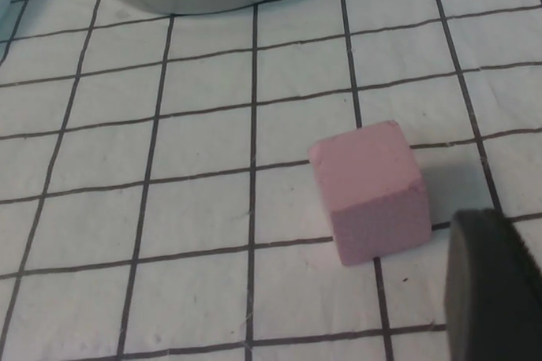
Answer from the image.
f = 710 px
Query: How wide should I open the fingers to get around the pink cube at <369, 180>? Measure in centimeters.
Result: About 3.5 centimeters
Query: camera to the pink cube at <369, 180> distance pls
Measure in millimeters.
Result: About 252 millimeters
